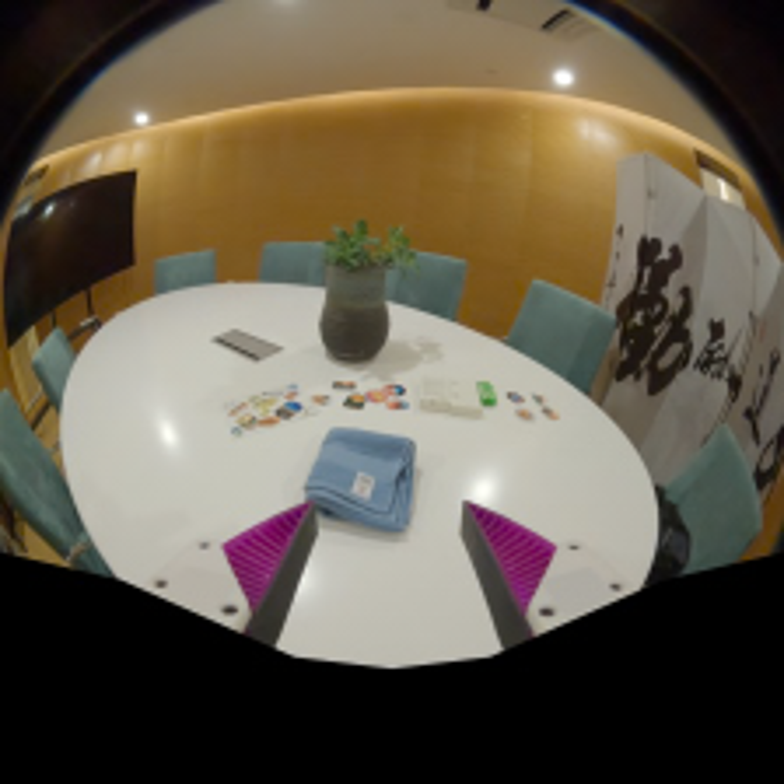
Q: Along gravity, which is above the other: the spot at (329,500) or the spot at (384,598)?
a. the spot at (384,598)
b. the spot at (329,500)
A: b
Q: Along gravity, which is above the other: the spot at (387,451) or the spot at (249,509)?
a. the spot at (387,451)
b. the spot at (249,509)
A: a
